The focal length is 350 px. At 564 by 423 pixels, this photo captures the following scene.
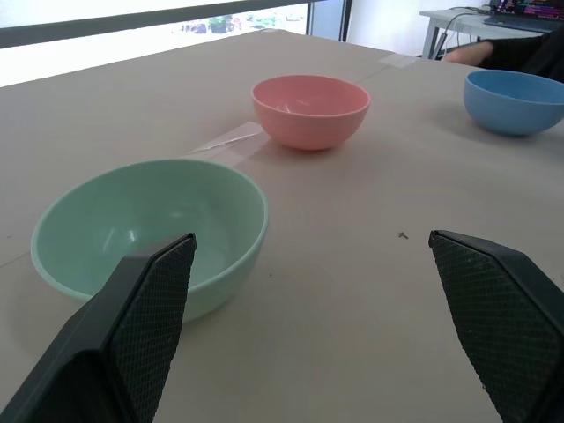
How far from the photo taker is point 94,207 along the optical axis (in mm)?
246

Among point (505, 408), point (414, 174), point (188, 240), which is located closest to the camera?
point (505, 408)

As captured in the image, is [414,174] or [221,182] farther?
[414,174]

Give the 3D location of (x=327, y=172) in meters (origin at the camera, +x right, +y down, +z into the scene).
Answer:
(0.047, -0.043, 0.361)

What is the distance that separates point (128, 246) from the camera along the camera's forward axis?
0.255 m

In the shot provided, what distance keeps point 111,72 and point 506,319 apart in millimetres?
729

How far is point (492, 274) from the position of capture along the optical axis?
0.245 ft

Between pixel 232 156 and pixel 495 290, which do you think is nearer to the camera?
pixel 495 290

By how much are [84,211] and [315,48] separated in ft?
2.324

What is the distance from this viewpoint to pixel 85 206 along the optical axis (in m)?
0.241

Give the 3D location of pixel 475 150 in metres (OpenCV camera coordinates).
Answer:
(0.232, -0.076, 0.412)

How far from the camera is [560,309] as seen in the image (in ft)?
0.202

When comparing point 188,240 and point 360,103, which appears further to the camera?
point 360,103

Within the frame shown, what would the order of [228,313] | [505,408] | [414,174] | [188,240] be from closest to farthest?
[505,408], [188,240], [228,313], [414,174]

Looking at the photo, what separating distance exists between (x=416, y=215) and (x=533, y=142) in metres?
0.252

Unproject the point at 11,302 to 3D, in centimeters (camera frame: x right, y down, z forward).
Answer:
(-17.9, 5.9, 22.6)

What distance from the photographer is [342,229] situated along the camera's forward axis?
11.45 inches

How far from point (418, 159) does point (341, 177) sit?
0.335 ft

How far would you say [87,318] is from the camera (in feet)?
0.200

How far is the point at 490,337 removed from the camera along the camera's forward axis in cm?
7.5

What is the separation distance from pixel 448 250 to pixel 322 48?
31.85 inches

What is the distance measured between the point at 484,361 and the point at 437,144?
39.2cm

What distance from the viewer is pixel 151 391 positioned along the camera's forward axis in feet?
0.230
